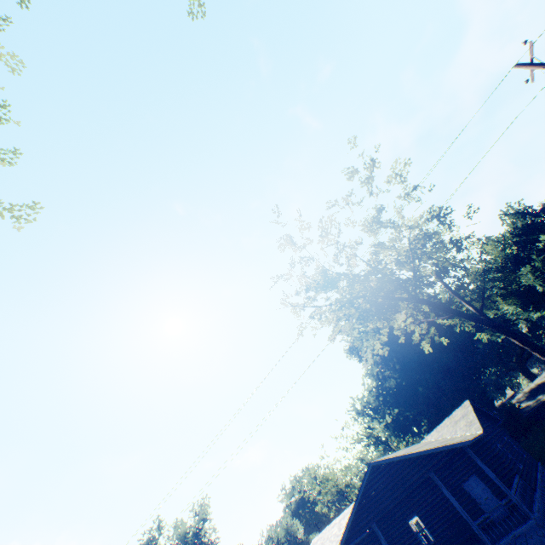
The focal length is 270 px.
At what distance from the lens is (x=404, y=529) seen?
19422mm

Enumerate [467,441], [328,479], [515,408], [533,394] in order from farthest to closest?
[328,479] → [533,394] → [515,408] → [467,441]

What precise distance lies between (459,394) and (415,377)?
26.2ft

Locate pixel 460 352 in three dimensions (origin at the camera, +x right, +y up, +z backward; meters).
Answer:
(29.41, -12.47, -42.69)

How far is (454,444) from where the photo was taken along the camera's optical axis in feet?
48.6

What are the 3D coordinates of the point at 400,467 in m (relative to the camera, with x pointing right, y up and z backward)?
(7.78, -11.87, -16.55)

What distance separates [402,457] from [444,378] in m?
26.4

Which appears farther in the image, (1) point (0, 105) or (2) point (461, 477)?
(2) point (461, 477)

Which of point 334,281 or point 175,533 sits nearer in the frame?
point 334,281

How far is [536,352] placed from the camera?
45.8 ft

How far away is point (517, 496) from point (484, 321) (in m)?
8.63

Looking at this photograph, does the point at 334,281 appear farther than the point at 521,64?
Yes

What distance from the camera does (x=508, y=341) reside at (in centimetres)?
6738

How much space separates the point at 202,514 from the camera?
69.5 metres

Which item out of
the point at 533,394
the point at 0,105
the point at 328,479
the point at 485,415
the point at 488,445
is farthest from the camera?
the point at 328,479

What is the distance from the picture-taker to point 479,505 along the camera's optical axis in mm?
17297

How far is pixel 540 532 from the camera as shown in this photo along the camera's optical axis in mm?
14766

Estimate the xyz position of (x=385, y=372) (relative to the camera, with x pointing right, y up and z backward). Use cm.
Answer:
(1562, -1385, -3772)

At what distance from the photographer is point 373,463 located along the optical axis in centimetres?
1712

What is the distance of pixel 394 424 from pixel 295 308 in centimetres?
3406

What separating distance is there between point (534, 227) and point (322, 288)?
5334 centimetres

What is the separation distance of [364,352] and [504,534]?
1166 inches

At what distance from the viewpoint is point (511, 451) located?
66.1 ft
